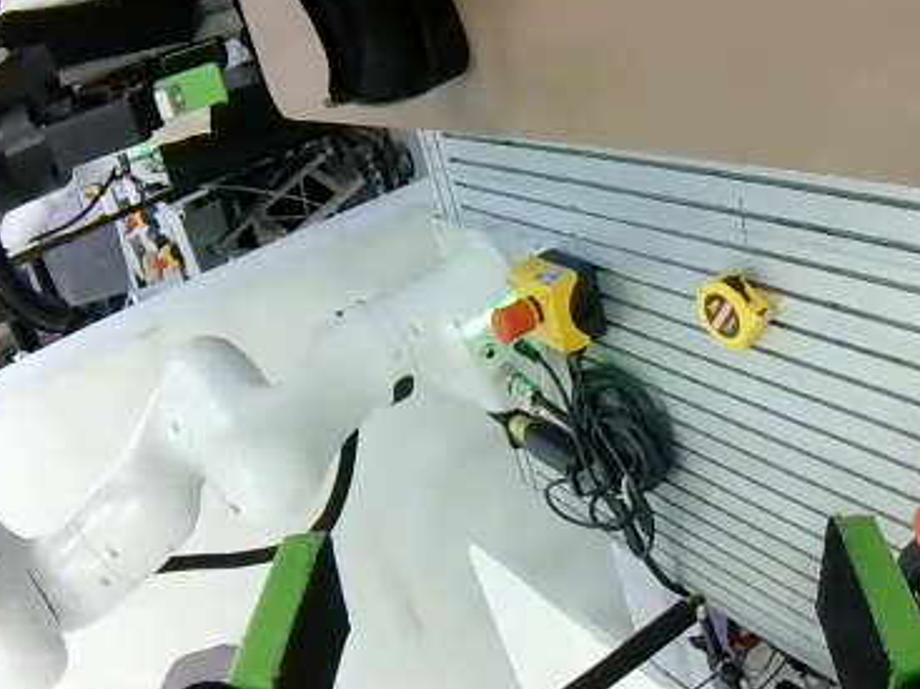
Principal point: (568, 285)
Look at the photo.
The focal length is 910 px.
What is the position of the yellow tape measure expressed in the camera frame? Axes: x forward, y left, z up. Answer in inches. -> (28.1, -5.0, -0.7)
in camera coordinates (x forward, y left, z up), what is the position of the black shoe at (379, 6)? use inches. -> (22.7, 5.0, 7.3)
